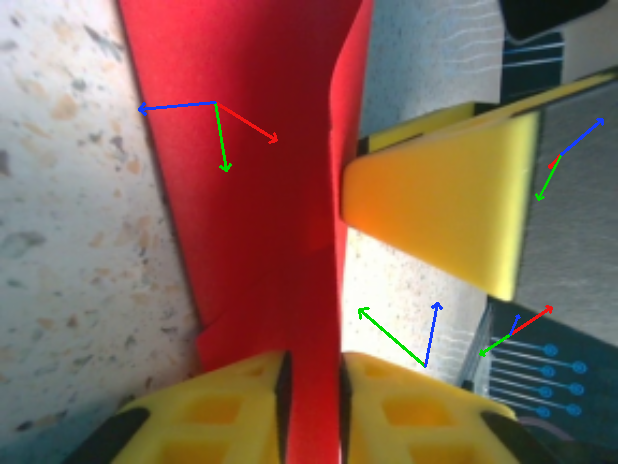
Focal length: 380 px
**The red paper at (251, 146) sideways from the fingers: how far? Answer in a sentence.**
With respect to the gripper tips, the lateral displacement of the red paper at (251, 146) is 0.014 m to the left.

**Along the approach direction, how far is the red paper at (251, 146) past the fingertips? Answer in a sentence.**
For the fingertips to be even with the red paper at (251, 146), the arm must advance 0.013 m.

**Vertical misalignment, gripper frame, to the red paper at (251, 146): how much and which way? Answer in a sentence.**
Relative to where the jaws point in the wrist view, the red paper at (251, 146) is 0.052 m up.

